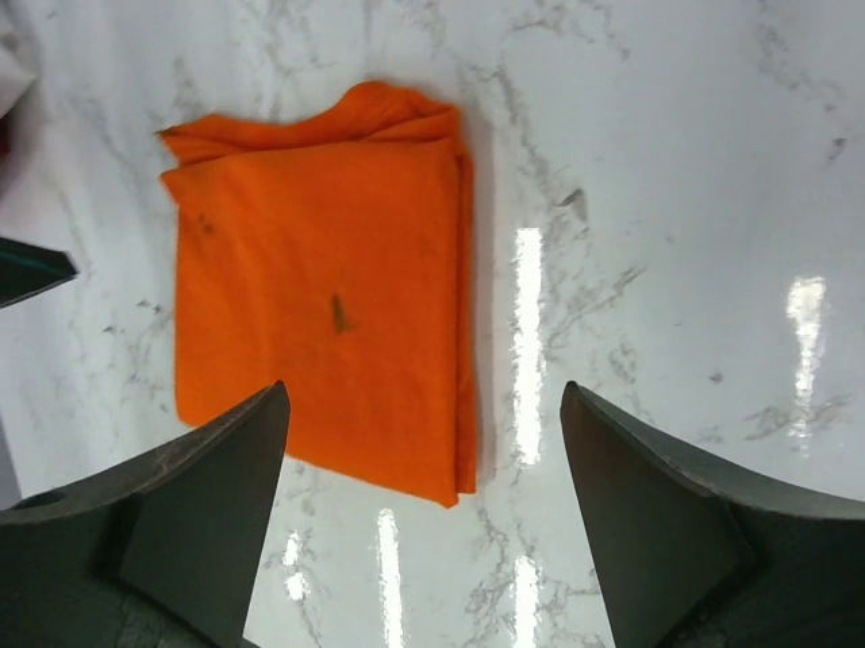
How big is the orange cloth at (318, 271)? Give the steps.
True span ≈ 19.8 cm
Opposite edges: (316, 116), (322, 465)
Span in the image = √((322 − 316)² + (465 − 116)²) = 349 px
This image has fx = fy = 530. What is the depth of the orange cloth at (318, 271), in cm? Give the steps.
Distance from the camera = focal length × true span ÷ span in the image = 530 × 19.8 ÷ 349 = 30.1 cm
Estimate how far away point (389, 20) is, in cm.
26.3
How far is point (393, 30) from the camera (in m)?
0.26
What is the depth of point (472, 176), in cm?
25.8
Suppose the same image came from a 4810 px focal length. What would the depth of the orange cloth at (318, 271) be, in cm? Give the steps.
Distance from the camera = focal length × true span ÷ span in the image = 4810 × 19.8 ÷ 349 = 272.9 cm
